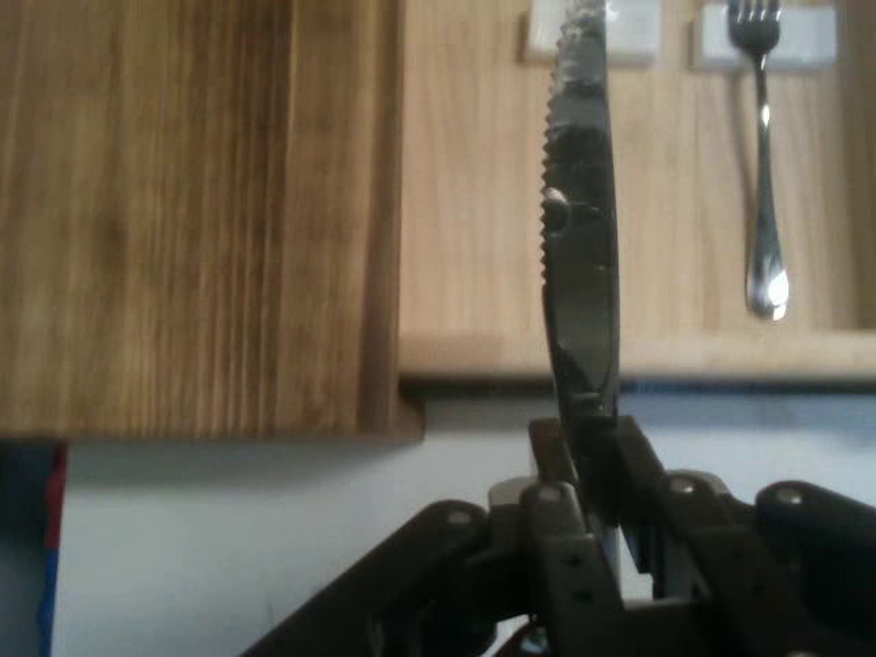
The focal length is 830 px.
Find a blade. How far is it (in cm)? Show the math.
Position in the image: (579, 232)
Opposite edges: (543, 214), (614, 213)
Size in the image = √((614 − 543)² + (214 − 213)²) = 71 px
True size ≈ 1.5 cm
Distance from the camera = focal length × true size ÷ size in the image = 830 × 1.5 ÷ 71 = 17.5 cm
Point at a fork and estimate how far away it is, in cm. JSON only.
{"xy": [756, 30], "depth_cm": 45.3}
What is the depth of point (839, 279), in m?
0.451
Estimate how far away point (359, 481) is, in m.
0.478
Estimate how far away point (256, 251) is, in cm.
35.3
